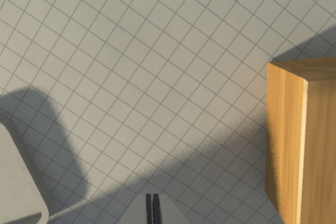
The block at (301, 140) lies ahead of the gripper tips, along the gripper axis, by 3 cm.
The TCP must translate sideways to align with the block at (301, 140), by 7 cm to the right.
